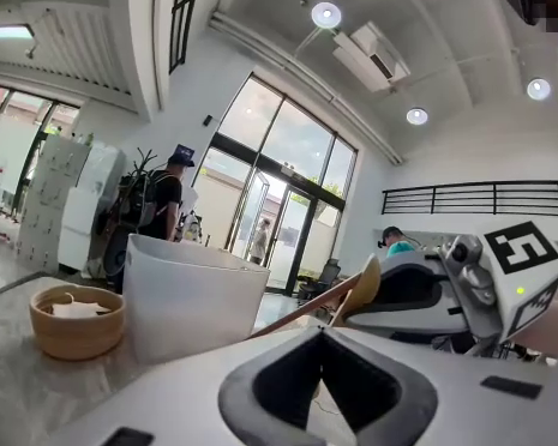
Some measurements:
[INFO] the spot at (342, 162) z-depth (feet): 16
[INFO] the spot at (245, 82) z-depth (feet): 12
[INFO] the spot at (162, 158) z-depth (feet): 9
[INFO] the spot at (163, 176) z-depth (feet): 5
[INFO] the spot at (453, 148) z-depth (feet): 11
